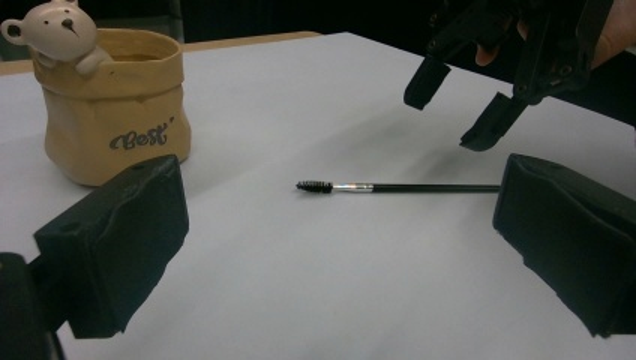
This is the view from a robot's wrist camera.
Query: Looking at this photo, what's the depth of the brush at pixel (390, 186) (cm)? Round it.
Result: About 24 centimetres.
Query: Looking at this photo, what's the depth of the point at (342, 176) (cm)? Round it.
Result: About 25 centimetres.
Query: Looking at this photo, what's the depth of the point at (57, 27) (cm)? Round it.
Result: About 14 centimetres.
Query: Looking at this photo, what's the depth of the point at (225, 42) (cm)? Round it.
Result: About 56 centimetres.
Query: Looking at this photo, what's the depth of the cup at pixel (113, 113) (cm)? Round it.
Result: About 18 centimetres.
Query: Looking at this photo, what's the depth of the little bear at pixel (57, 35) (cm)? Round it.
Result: About 15 centimetres.
